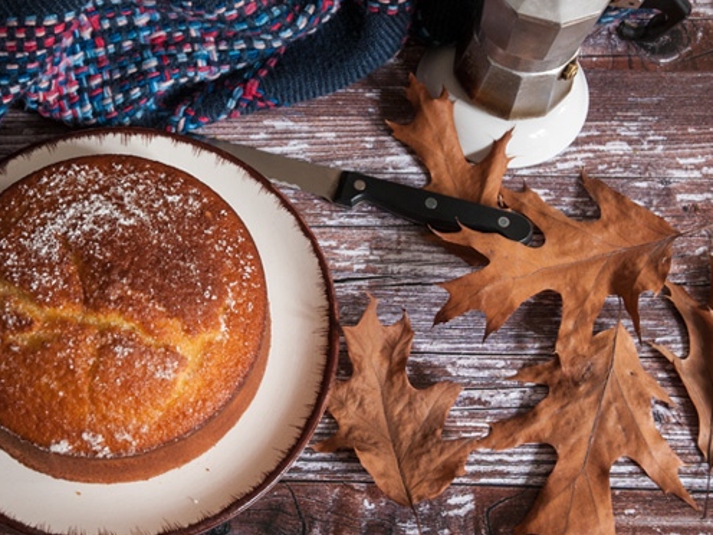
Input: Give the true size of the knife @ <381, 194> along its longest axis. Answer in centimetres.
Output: 21.8 centimeters
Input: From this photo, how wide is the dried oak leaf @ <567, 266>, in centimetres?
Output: 10.7 centimeters
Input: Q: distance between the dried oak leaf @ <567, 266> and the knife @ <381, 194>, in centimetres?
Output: 12.1 centimeters
